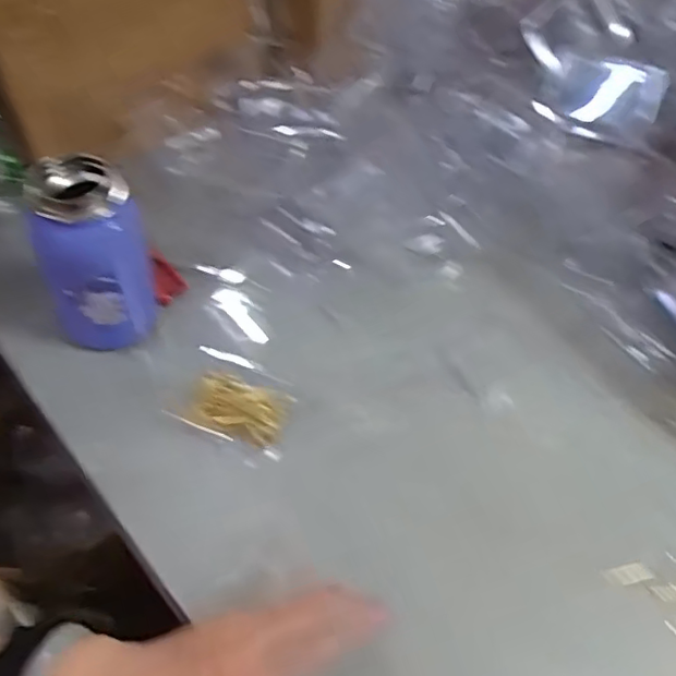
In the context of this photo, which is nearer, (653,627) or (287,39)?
(653,627)

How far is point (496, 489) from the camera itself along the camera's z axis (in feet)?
1.569

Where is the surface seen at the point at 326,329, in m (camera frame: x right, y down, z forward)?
(-0.010, -0.007, 0.571)

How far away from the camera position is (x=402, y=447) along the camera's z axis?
498mm

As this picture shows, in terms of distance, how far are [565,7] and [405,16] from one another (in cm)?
17.2

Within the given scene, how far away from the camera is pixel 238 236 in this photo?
2.009 ft

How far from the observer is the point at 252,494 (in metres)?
0.466

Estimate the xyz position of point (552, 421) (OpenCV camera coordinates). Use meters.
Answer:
(0.170, 0.066, 0.521)

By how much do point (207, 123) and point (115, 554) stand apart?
461 millimetres

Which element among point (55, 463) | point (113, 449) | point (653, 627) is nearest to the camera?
point (653, 627)

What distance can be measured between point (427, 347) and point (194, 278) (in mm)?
215

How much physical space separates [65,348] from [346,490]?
25.6 cm

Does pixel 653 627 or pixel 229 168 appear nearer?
pixel 653 627

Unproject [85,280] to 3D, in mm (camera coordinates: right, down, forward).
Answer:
(-182, -41, 475)

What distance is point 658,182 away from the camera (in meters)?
0.659

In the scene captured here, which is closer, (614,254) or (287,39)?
(614,254)

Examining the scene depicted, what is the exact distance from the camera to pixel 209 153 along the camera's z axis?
25.56 inches

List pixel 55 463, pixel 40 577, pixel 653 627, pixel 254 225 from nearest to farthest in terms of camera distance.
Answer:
pixel 653 627 → pixel 254 225 → pixel 40 577 → pixel 55 463

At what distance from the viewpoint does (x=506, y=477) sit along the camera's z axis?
1.592 ft

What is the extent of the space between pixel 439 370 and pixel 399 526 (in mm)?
146

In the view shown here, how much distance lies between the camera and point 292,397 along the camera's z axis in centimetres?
51.4

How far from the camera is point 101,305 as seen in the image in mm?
485

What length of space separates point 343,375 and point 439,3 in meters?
0.398
